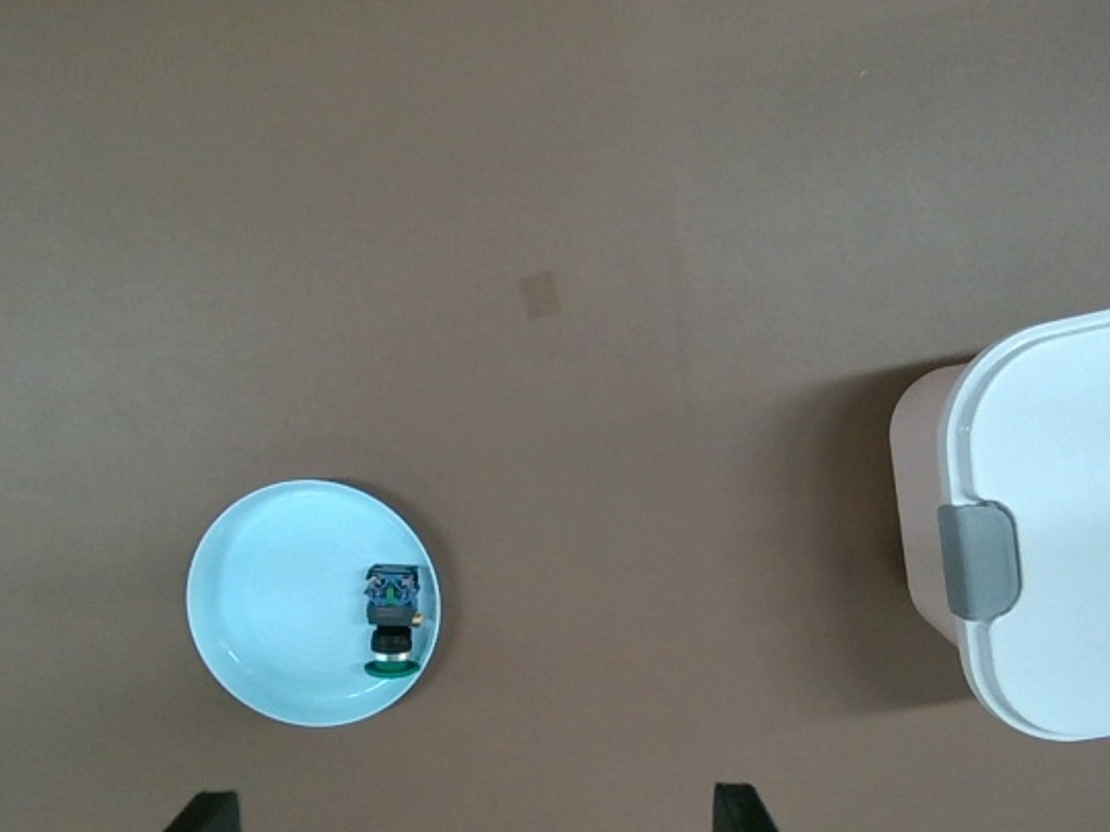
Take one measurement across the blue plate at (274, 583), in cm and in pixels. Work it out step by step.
Real span ≈ 18.3 cm
Edge pixels: (188, 603), (439, 603)
Span in pixels = 439 - 188 = 251 px
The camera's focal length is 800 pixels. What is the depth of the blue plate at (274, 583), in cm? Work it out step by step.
Distance from the camera = focal length × real span / span in pixels = 800 × 18.3 / 251 = 58.3 cm
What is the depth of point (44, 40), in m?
0.537
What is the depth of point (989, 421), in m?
0.417
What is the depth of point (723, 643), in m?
0.593
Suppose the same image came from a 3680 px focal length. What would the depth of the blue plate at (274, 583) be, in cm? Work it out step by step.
Distance from the camera = focal length × real span / span in pixels = 3680 × 18.3 / 251 = 268.3 cm
